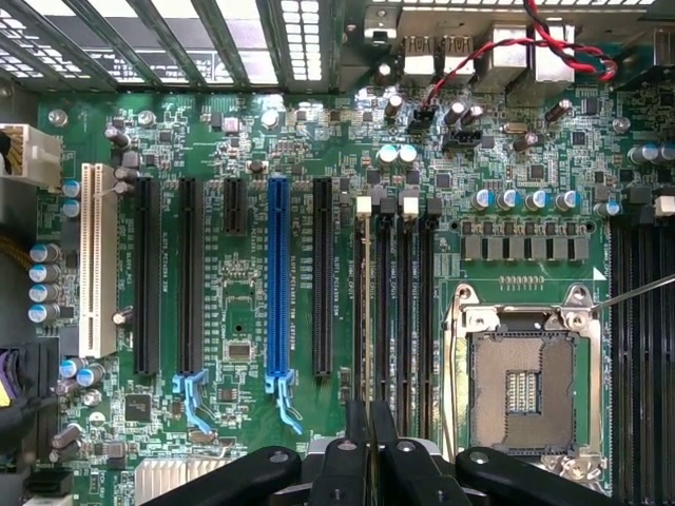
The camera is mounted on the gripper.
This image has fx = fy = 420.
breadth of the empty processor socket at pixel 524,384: 2 in
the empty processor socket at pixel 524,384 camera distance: 8 in
